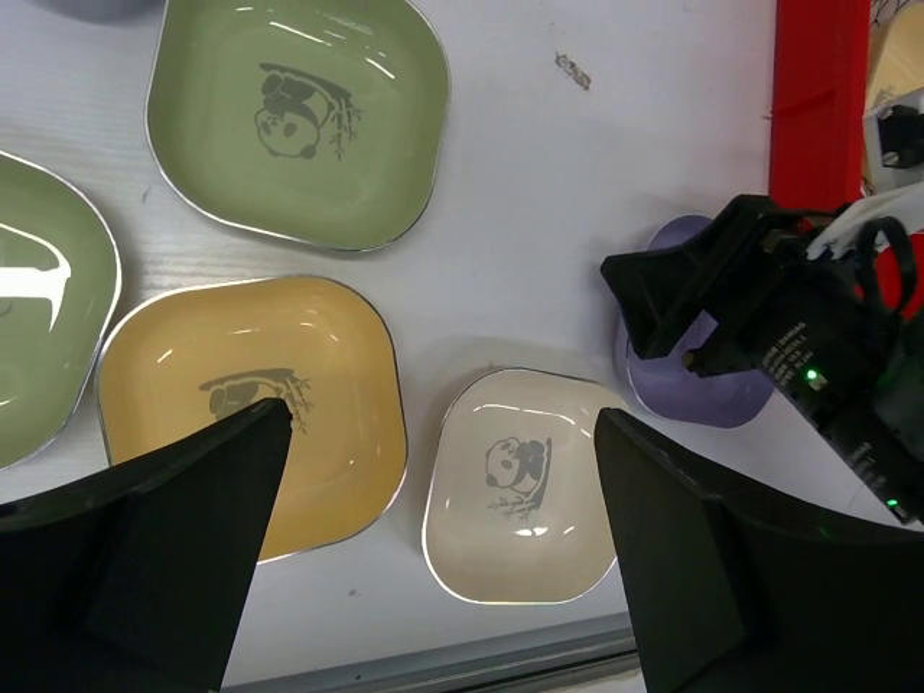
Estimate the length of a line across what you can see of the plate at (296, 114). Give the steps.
Real span ≈ 14.8 cm
Edge pixels: (147, 124), (443, 124)
Span in the image = 443 - 147 = 296 px
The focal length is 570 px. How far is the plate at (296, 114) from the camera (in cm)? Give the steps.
Distance = focal length · real span / span in the image = 570 · 14.8 / 296 = 28.5 cm
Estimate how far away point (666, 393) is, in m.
0.418
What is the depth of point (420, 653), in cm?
36.1
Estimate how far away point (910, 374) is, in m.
0.199
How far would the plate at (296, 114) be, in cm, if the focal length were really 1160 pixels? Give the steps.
Distance = focal length · real span / span in the image = 1160 · 14.8 / 296 = 58.0 cm
